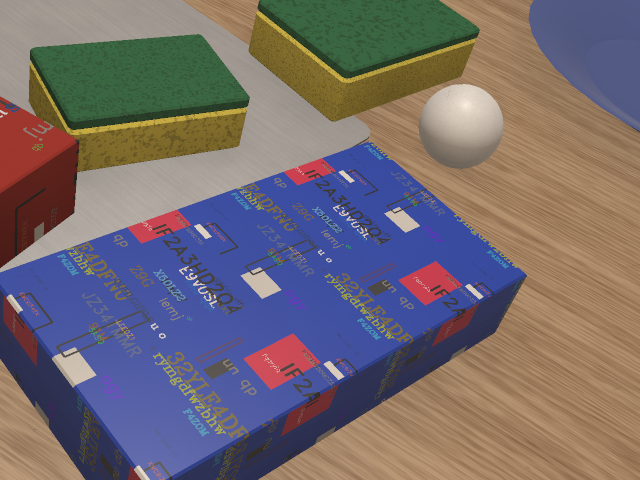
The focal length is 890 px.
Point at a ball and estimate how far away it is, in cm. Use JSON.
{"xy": [461, 126], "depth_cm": 43.3}
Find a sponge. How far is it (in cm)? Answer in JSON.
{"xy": [138, 98], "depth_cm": 38.7}
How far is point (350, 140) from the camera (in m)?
0.456
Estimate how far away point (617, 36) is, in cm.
62.0
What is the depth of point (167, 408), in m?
0.267
